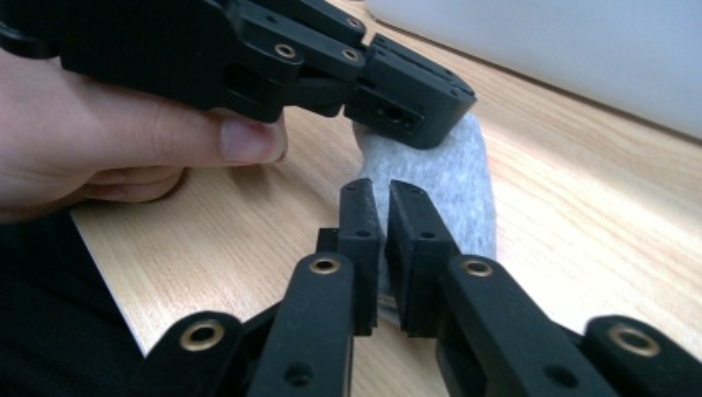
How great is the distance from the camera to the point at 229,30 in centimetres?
8.1

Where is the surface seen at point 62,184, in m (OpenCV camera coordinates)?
(-0.091, -0.004, 0.112)

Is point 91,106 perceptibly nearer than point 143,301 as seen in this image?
Yes

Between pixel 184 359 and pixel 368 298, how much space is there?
0.038 metres

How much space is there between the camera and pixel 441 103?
0.113 metres

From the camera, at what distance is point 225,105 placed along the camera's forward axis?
3.69 inches

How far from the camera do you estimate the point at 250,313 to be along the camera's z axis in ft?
0.415

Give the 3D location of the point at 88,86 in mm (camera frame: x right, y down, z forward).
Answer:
(-68, -29, 93)

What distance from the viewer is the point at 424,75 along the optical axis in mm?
113

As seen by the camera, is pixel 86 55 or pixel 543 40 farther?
pixel 543 40

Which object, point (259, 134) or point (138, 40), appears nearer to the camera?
point (138, 40)

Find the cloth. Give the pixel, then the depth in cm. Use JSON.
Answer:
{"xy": [451, 177], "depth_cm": 10.5}

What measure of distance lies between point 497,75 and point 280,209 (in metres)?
0.138

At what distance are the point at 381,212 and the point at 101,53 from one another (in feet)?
0.257

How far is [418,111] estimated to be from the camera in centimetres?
11.5

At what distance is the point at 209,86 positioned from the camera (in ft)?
0.295

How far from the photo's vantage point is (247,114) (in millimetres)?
96

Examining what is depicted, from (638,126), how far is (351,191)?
5.95 inches
